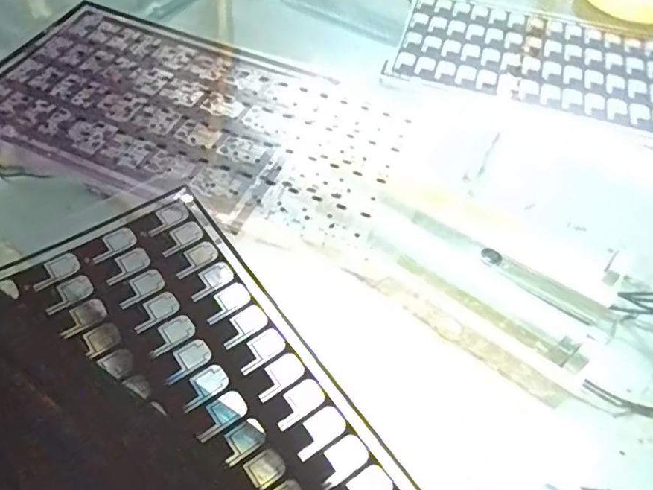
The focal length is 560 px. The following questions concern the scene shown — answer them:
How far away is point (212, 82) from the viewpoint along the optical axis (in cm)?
43.5

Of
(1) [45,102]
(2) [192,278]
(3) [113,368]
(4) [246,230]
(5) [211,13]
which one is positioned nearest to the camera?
(3) [113,368]

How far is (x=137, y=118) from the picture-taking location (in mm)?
399

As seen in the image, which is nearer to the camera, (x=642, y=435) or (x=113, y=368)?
(x=113, y=368)

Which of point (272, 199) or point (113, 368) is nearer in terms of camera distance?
point (113, 368)

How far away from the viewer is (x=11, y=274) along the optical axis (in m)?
0.285

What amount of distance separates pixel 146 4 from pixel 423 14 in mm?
463

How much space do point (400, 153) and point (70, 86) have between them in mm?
254

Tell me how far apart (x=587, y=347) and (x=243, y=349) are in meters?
0.371

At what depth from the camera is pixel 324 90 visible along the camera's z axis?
17.41 inches

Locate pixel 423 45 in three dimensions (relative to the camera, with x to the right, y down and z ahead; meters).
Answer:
(0.082, -0.174, 0.505)

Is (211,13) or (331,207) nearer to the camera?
(331,207)

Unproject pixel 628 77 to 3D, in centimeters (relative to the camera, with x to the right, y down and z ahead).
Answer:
(24.8, -14.0, 50.8)

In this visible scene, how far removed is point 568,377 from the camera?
0.468m

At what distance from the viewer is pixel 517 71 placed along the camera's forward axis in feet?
1.614

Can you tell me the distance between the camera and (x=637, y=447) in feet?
1.590

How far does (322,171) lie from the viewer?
38.5 cm

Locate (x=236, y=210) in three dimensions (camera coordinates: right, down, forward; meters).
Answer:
(-0.058, -0.022, 0.353)

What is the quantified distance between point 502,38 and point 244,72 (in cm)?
23.8

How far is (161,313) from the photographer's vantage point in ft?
0.956

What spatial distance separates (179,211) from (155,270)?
0.042 meters

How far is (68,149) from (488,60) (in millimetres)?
351

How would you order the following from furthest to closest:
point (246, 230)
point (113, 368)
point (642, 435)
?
point (642, 435)
point (246, 230)
point (113, 368)
